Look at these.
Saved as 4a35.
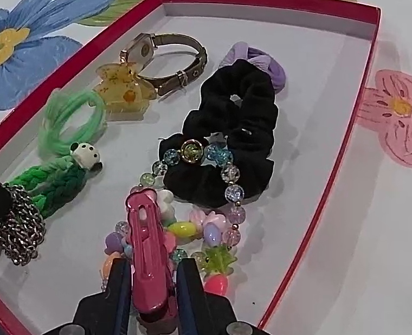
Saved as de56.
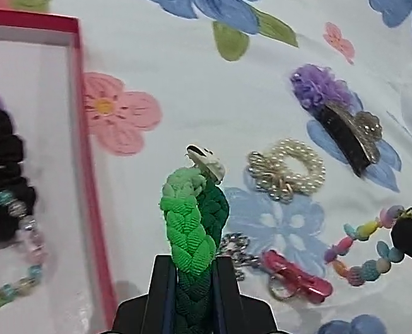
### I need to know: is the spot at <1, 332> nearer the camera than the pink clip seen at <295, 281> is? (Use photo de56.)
Yes.

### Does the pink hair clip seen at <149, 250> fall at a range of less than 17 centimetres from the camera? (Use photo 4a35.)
Yes.

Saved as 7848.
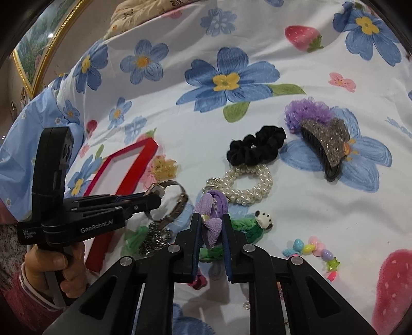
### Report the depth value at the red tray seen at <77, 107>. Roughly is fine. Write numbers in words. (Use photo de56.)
Twenty-six centimetres.

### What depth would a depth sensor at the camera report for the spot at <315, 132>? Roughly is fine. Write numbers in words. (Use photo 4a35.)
Eighteen centimetres.

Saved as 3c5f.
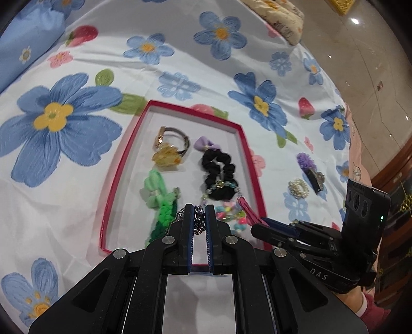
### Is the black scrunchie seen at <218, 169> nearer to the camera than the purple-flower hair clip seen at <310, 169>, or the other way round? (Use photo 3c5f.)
The black scrunchie.

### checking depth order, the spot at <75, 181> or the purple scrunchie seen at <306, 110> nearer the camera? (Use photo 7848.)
The purple scrunchie seen at <306, 110>.

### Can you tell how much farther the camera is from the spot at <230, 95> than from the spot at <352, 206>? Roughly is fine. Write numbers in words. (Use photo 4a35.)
Four centimetres.

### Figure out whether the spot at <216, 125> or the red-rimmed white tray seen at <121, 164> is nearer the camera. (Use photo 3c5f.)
The red-rimmed white tray seen at <121, 164>.

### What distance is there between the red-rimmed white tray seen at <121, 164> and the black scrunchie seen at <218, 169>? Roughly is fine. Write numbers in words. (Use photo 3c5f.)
Fifteen centimetres.

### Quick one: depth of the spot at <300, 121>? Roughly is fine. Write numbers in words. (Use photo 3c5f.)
Sixty-one centimetres.

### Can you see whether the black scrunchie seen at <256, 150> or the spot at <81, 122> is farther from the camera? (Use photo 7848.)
The spot at <81, 122>.

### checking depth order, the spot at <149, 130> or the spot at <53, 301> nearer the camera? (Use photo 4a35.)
The spot at <53, 301>.

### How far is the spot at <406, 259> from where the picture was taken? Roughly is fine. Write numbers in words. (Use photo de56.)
Thirty-six centimetres.

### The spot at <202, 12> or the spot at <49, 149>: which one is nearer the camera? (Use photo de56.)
The spot at <49, 149>.

